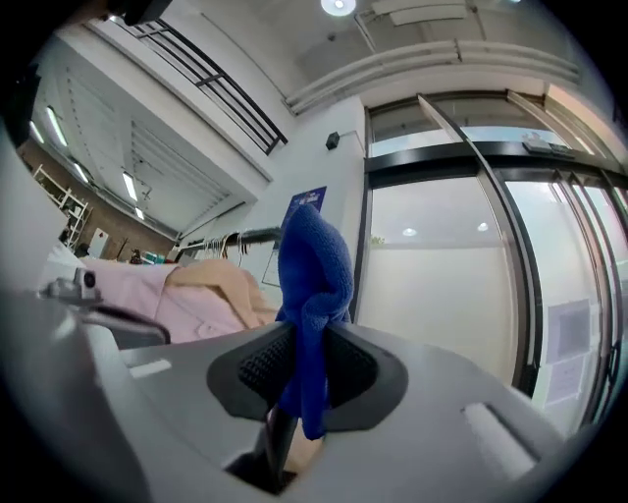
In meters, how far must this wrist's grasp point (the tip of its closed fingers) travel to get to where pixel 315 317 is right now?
0.018

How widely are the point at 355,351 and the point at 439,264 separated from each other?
0.904 m

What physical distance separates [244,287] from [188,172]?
2.444 metres

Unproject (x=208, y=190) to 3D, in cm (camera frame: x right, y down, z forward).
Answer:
(-162.5, -91.8, 193.4)

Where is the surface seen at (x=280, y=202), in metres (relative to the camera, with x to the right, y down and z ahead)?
(-0.270, -0.377, 1.158)

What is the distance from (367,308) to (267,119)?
108.83 inches

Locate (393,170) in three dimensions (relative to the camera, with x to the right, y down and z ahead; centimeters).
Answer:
(64.3, -63.1, 102.2)

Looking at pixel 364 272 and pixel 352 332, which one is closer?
pixel 352 332

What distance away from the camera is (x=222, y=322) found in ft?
0.618

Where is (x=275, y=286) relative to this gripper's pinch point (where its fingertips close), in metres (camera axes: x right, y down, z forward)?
(-0.194, 0.142, 0.649)

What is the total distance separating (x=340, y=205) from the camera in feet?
2.546

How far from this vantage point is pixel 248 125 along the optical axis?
1.651 metres

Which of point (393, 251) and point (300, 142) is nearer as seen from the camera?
point (393, 251)

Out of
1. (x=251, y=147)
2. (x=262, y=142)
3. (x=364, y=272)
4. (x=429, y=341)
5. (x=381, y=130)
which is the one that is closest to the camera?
(x=429, y=341)

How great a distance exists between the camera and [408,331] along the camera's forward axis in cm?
61.8

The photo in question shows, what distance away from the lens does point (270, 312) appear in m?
0.242

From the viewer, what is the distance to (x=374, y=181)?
1135mm

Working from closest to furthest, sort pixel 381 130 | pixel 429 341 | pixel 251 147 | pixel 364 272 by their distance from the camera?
1. pixel 429 341
2. pixel 364 272
3. pixel 251 147
4. pixel 381 130

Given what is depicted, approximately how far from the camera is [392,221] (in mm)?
948

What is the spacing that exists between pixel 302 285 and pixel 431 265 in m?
0.893

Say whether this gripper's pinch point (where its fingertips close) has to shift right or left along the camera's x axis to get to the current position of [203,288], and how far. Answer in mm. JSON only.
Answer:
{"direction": "left", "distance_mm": 152}

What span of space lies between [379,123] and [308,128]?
107.0 centimetres

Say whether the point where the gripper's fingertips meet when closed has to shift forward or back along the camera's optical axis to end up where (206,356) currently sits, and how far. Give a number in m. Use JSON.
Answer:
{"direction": "back", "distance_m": 0.061}

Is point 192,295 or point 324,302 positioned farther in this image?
point 192,295

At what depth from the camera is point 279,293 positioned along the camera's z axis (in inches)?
28.29

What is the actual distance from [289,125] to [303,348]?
10.741 ft

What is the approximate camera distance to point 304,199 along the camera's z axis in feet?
3.157
